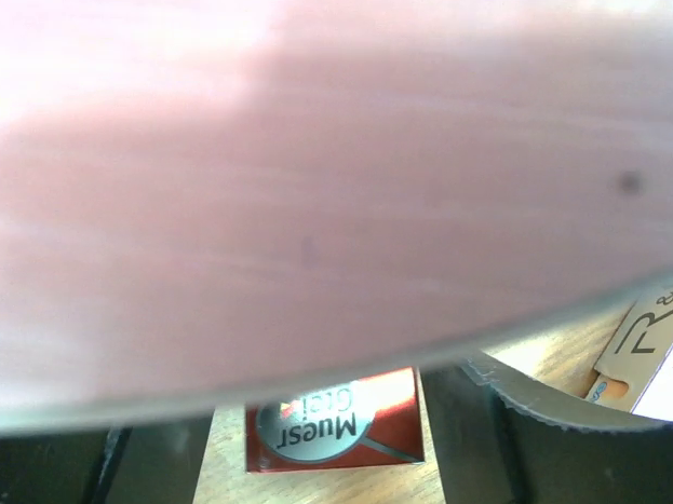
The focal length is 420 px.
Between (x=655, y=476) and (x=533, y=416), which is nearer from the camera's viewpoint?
(x=655, y=476)

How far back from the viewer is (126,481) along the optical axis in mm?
81

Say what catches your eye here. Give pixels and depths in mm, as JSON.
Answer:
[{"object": "red toothpaste", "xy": [333, 421], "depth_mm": 130}, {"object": "silver-white carton", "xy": [651, 340], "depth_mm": 167}]

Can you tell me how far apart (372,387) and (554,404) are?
2.61 inches

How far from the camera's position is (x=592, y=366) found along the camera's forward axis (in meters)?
0.195

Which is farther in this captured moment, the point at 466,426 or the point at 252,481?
the point at 252,481

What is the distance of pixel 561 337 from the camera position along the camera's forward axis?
0.200 m

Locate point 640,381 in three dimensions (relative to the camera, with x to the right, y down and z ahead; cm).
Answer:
(11.6, 4.9, 15.5)

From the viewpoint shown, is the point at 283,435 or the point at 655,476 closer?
the point at 655,476

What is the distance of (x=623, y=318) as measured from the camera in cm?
20.0

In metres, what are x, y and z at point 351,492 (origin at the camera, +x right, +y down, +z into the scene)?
(0.007, 0.109, 0.188)

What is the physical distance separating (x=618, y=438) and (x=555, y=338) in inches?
6.93

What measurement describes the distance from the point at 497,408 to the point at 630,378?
0.124 m

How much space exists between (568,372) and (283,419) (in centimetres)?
14.2

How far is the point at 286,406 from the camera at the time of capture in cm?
13.3

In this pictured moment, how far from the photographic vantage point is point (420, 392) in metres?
0.186

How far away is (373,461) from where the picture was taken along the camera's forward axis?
0.410ft

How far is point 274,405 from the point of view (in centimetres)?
13.3
